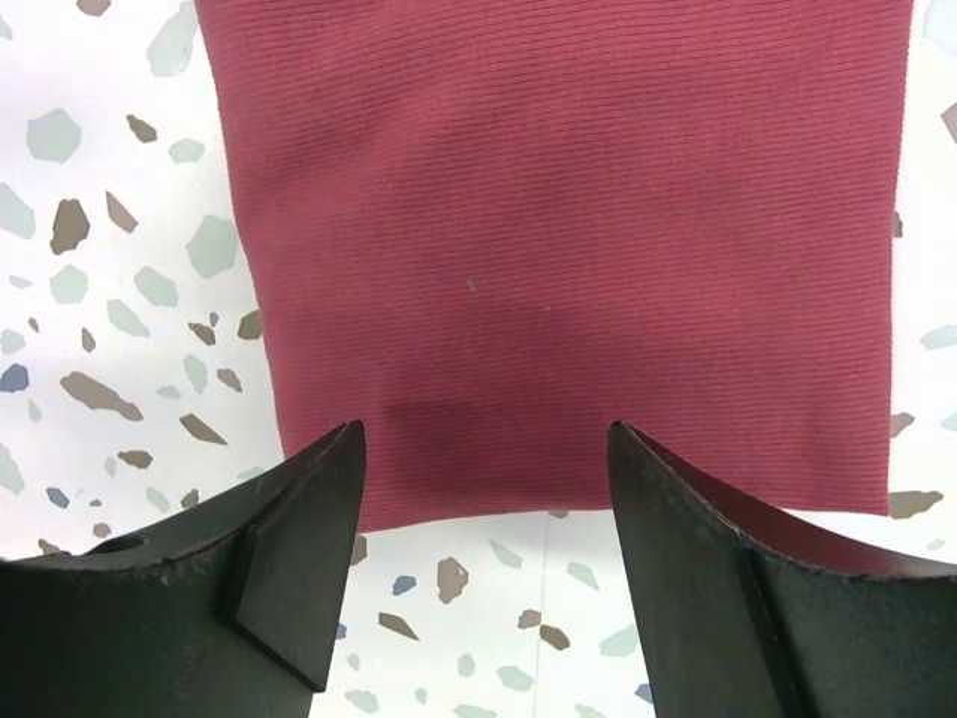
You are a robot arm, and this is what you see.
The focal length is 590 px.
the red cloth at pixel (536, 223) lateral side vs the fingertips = right
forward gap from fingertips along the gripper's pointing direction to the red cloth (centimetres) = 4.5
